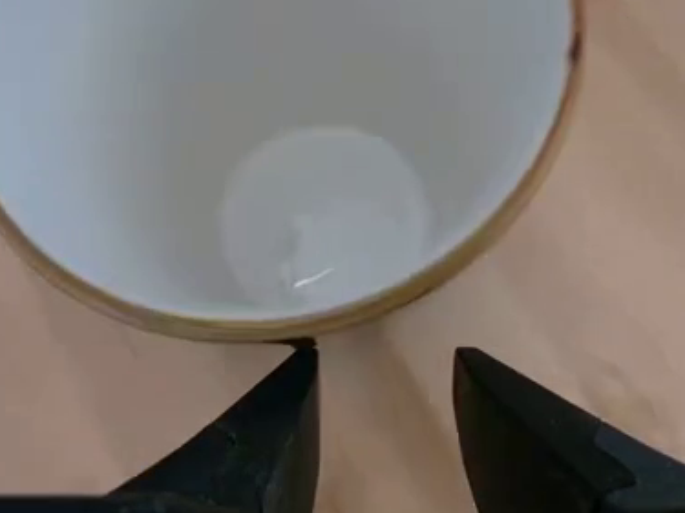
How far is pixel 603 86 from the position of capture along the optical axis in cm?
20.8

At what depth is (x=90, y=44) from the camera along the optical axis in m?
0.107

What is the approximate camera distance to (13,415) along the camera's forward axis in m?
0.194

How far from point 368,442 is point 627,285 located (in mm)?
98

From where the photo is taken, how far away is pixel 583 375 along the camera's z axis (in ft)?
0.611

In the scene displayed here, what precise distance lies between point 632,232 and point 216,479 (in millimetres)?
177

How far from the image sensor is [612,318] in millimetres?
190

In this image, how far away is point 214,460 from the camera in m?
0.064

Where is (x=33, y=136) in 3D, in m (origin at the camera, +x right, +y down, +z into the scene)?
(-0.049, -0.019, 0.094)

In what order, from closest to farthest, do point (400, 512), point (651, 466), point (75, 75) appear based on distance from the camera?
point (651, 466) < point (75, 75) < point (400, 512)

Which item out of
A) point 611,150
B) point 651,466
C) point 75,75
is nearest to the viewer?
point 651,466

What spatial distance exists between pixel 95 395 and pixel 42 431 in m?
0.021

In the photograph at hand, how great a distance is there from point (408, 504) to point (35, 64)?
6.04 inches

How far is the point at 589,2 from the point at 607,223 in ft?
0.274

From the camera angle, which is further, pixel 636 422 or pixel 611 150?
pixel 611 150

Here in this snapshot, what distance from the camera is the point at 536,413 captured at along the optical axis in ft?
0.255

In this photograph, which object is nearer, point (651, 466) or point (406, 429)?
point (651, 466)

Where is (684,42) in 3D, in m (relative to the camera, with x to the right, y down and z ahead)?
(0.121, -0.076, 0.211)

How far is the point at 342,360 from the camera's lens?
0.629ft

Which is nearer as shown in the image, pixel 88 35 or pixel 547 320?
pixel 88 35

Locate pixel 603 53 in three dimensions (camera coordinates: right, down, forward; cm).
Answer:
(9.3, -7.2, 21.1)

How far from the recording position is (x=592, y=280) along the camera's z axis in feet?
0.633

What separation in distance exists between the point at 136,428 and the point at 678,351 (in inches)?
6.90
